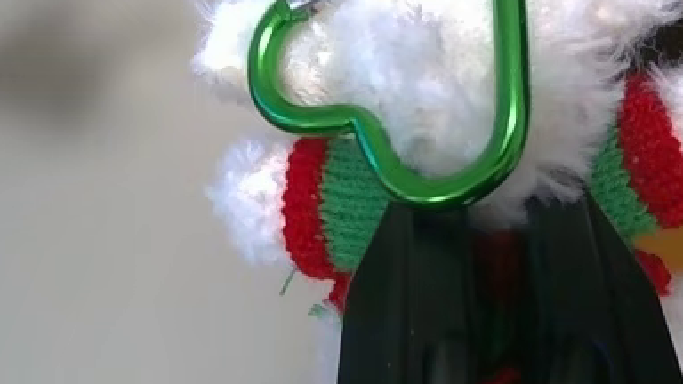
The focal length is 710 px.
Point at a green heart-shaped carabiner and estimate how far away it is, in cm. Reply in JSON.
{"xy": [458, 191], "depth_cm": 8.3}
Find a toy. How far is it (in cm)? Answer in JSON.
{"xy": [671, 143], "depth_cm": 9.7}
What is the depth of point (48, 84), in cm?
44.2
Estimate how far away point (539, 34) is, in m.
0.093
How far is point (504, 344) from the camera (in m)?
0.094
